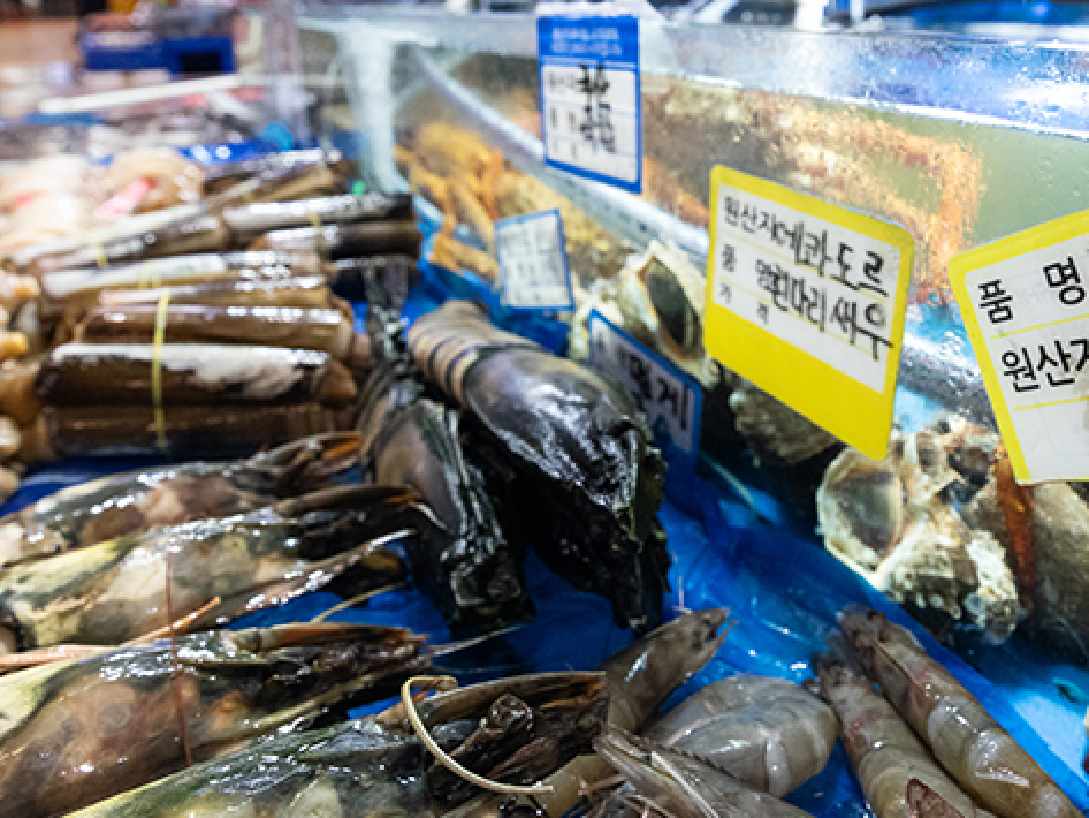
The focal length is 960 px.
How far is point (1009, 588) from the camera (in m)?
0.642
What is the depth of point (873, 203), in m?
0.641
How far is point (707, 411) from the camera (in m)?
0.854
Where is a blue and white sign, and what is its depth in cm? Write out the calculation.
Position in the image: (590, 97)
Opposite edges: (581, 17), (602, 180)
Size in pixels = sqrt((602 - 581)^2 + (180 - 17)^2) = 164 px
Actual size ≈ 15.0 cm
Depth = focal length * actual size / size in pixels = 960 * 15.0 / 164 = 87.8 cm
